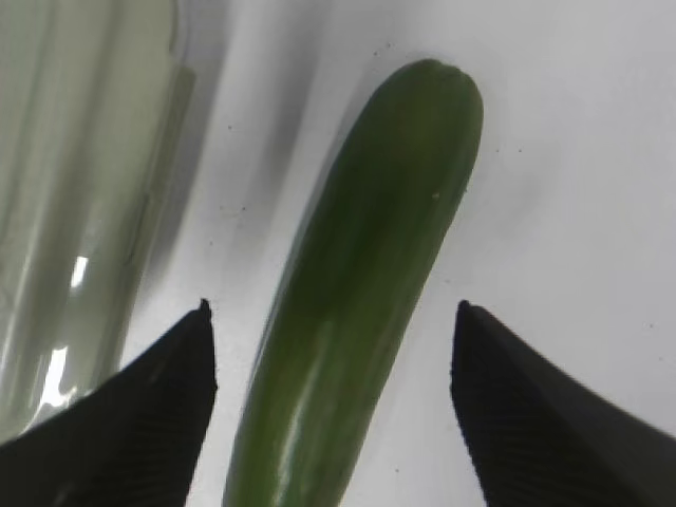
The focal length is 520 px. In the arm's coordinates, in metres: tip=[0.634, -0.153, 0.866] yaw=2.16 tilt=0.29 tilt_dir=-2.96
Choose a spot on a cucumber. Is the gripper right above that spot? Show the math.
Cucumber: at (370, 275)
Where the gripper would land: (323, 310)
Error right in the picture: about 0.014 m
Error up in the picture: about 0.010 m
Picture right, in the arm's axes = (cos(yaw), sin(yaw)) = (cos(2.16), sin(2.16)) = (-0.556, 0.831)
Picture up, in the arm's axes = (-sin(yaw), cos(yaw)) = (-0.831, -0.556)
Move = error right * picture right + error up * picture up = 0.014 * (-0.556, 0.831) + 0.010 * (-0.831, -0.556) = (-0.016, 0.006) m
Target = tip + move = (0.634, -0.153) + (-0.016, 0.006) = (0.618, -0.147) m
Distance to move = sqrt((-0.016)^2 + 0.006^2) = 0.017 m
Lined up (within 0.02 m)? 0.017 < 0.02, so yes
